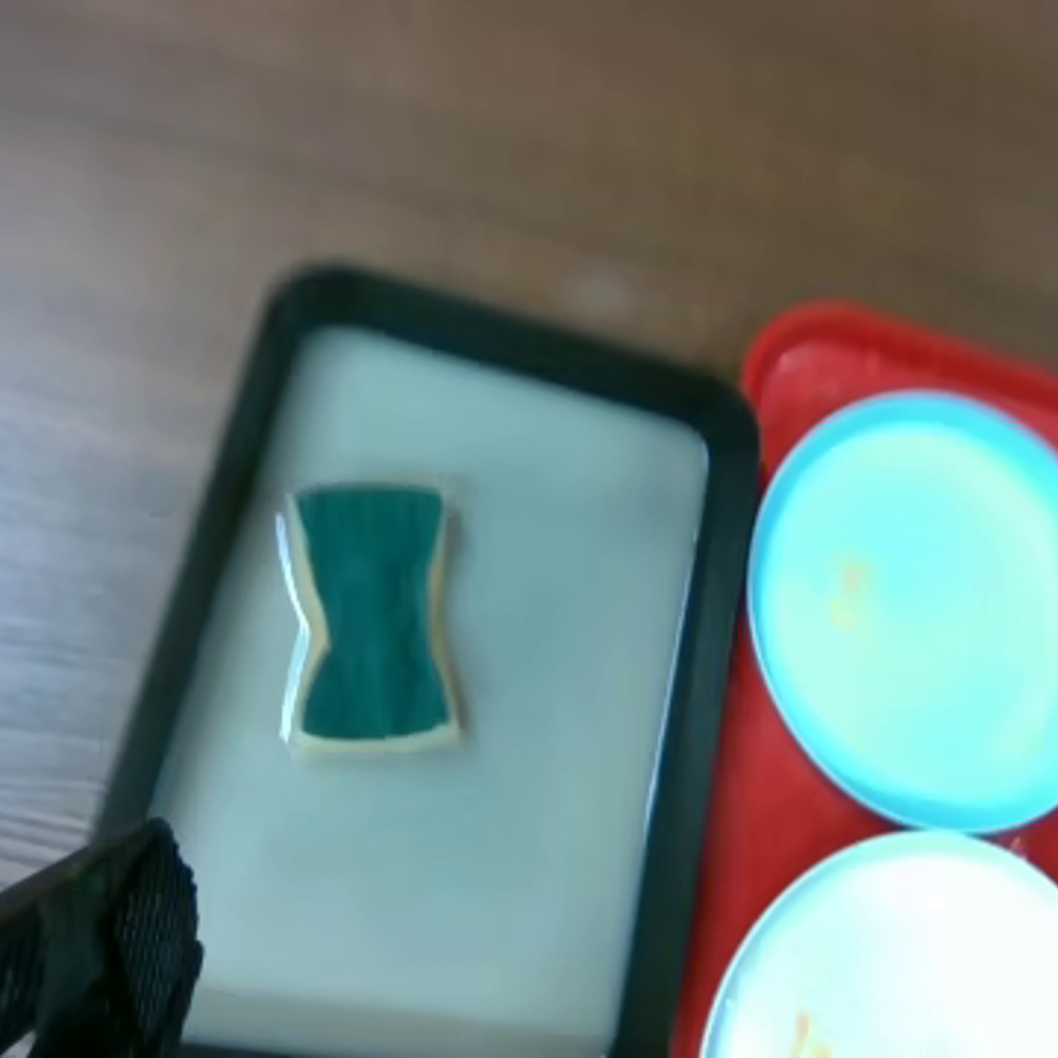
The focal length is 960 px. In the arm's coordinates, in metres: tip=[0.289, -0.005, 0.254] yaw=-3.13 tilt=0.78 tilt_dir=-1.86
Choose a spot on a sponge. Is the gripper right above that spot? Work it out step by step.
Sponge: at (362, 530)
Spot straight below the gripper: (454, 820)
Gap right in the image ≈ -0.040 m
Gap up in the image ≈ 0.095 m
Image right, in the arm's axes = (cos(yaw), sin(yaw)) = (cos(-3.13), sin(-3.13)) = (-1.000, -0.012)
Image up, in the arm's axes = (-sin(yaw), cos(yaw)) = (0.012, -1.000)
Move = gap right · image right + gap up · image up = -0.040 · (-1.000, -0.012) + 0.095 · (0.012, -1.000) = (0.041, -0.095) m
Target = tip + move = (0.289, -0.005) + (0.041, -0.095) = (0.330, -0.100) m
Length of the move = √(0.041² + (-0.095)²) = 0.103 m
Lined up (within 0.02 m)? 0.103 ≥ 0.02, so no
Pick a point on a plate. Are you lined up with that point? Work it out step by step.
Plate: at (938, 606)
Spot straight below the gripper: (454, 820)
Gap right in the image ≈ 0.201 m
Gap up in the image ≈ 0.091 m
Image right, in the arm's axes = (cos(yaw), sin(yaw)) = (cos(-3.13), sin(-3.13)) = (-1.000, -0.012)
Image up, in the arm's axes = (-sin(yaw), cos(yaw)) = (0.012, -1.000)
Move = gap right · image right + gap up · image up = 0.201 · (-1.000, -0.012) + 0.091 · (0.012, -1.000) = (-0.200, -0.093) m
Target = tip + move = (0.289, -0.005) + (-0.200, -0.093) = (0.089, -0.098) m
Length of the move = √((-0.200)² + (-0.093)²) = 0.221 m
Lined up (within 0.02 m)? 0.221 ≥ 0.02, so no
